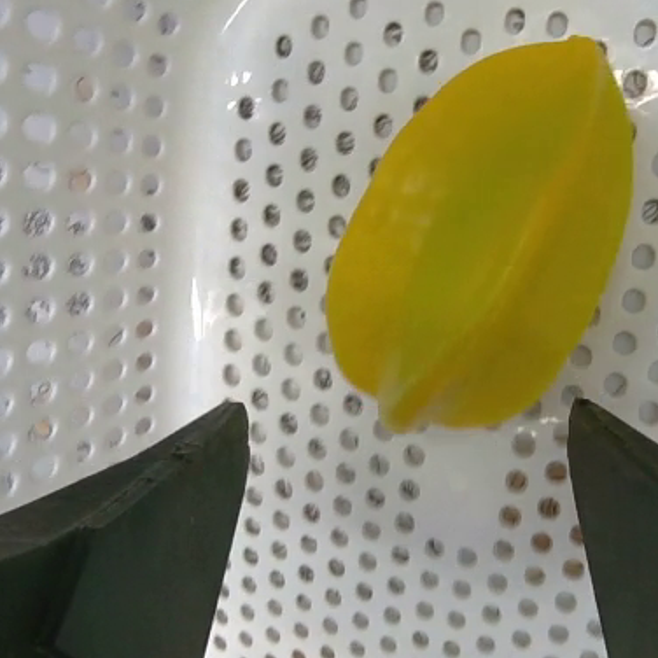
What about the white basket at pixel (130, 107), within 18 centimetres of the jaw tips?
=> yes
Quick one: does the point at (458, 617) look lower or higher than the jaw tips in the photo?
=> lower
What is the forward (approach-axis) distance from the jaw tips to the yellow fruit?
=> approximately 2.2 centimetres
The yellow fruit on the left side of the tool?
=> no
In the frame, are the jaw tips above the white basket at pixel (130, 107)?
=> no
